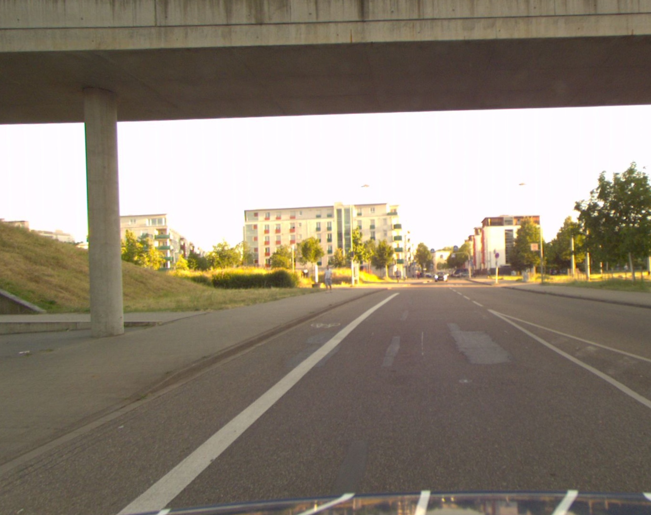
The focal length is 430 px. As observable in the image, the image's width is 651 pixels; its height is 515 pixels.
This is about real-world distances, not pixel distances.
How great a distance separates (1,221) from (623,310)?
3009cm

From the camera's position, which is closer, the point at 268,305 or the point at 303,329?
the point at 303,329

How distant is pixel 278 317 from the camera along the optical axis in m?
14.6

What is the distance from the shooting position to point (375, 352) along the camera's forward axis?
28.3ft

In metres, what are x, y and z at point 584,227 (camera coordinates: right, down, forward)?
(16.89, -2.00, 25.29)

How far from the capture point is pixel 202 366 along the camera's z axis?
25.4ft

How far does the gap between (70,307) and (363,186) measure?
2383 cm

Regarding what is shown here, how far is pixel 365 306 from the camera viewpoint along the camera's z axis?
18855 millimetres

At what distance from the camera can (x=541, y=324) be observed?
11094 mm

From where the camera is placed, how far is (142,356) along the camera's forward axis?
8.92 metres

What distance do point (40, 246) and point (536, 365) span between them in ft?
86.6

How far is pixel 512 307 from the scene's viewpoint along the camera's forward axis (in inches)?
632

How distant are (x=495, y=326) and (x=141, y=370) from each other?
26.9ft

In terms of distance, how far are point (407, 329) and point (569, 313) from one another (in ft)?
21.4

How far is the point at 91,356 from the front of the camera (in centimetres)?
933

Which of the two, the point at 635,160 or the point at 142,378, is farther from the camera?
the point at 635,160

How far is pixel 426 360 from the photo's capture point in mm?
7569

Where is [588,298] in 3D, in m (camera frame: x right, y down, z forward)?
(12.58, 1.92, 18.41)

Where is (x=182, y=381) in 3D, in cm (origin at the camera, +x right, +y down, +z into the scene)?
(-194, 182, 690)

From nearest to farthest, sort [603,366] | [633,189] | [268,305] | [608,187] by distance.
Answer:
[603,366]
[268,305]
[633,189]
[608,187]

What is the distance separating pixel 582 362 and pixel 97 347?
32.2 ft

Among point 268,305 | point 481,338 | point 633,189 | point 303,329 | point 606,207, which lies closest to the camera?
point 481,338

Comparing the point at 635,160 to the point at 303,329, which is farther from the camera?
the point at 635,160
